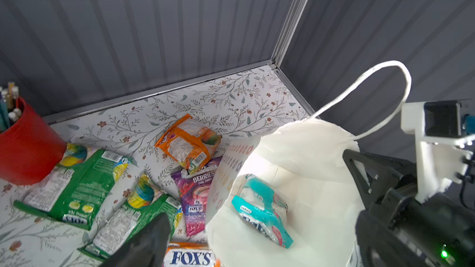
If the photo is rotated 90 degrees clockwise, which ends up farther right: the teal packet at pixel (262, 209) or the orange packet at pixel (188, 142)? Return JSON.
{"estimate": "the orange packet"}
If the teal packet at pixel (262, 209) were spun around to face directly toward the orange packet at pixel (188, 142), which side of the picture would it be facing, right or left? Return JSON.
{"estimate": "left"}
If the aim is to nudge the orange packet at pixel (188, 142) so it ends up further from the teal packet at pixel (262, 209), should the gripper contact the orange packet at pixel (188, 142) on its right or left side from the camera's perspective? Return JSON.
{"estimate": "right"}
